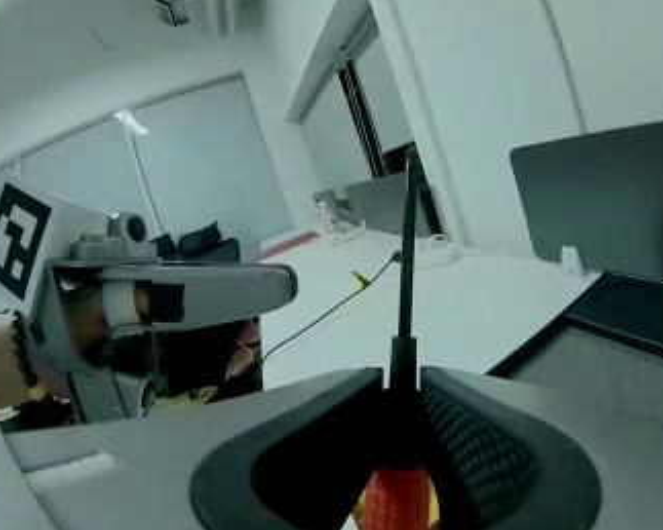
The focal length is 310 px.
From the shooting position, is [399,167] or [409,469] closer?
[409,469]

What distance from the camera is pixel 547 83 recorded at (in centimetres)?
44.5

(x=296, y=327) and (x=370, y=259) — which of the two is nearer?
(x=296, y=327)

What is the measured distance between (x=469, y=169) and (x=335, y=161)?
1728 mm

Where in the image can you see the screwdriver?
(393, 522)

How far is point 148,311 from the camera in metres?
0.162

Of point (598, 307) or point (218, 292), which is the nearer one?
point (218, 292)

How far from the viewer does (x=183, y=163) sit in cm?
280.5

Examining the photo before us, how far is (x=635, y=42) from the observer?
25.3 centimetres

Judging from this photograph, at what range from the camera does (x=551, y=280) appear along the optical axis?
0.492m

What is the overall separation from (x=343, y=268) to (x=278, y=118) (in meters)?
2.370

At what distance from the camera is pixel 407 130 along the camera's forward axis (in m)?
1.360

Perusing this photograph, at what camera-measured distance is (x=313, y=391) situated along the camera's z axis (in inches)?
3.73

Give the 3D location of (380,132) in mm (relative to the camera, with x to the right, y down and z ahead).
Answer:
(260, -744, 1619)

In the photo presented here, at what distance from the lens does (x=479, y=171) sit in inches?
29.81

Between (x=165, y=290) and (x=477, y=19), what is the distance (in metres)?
0.789

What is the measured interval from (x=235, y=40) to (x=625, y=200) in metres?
3.499

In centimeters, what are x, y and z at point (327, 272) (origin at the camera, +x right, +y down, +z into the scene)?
(-1.6, 2.7, 115.8)
